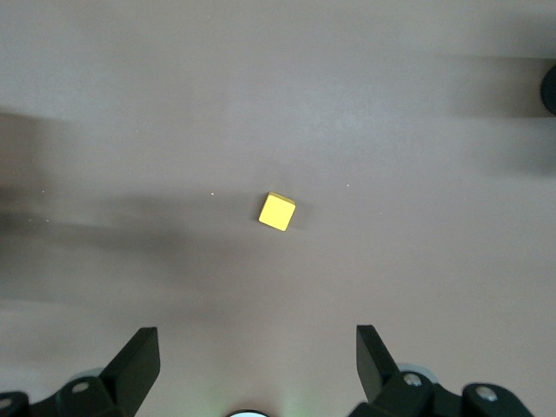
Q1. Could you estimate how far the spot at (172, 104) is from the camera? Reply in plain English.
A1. Approximately 22.9 inches.

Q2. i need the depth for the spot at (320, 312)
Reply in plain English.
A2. Depth: 25.8 inches.

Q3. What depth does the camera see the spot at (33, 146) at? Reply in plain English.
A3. Roughly 23.5 inches from the viewpoint.

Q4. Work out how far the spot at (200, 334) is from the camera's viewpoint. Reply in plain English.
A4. It's 26.2 inches away.

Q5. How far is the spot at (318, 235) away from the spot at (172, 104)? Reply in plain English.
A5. Roughly 13.7 inches in a straight line.

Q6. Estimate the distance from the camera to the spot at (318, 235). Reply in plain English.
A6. That's 24.6 inches.

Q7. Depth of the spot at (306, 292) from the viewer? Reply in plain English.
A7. 25.5 inches, roughly.

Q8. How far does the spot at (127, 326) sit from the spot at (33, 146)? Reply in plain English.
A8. Close to 14.9 inches.

